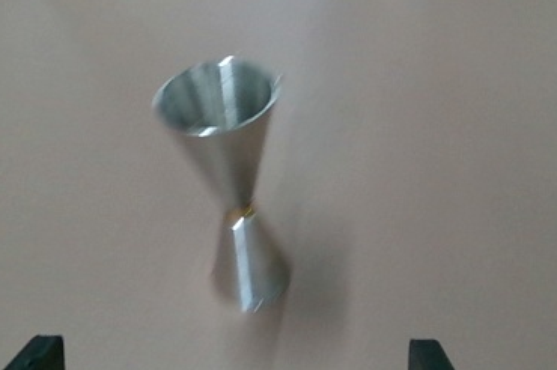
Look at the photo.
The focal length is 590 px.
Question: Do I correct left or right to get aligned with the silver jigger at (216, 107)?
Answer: Left

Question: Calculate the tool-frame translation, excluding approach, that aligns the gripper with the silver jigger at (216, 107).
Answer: Left: 15 mm, up: 64 mm

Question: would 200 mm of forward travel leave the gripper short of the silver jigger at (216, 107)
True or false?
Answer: False

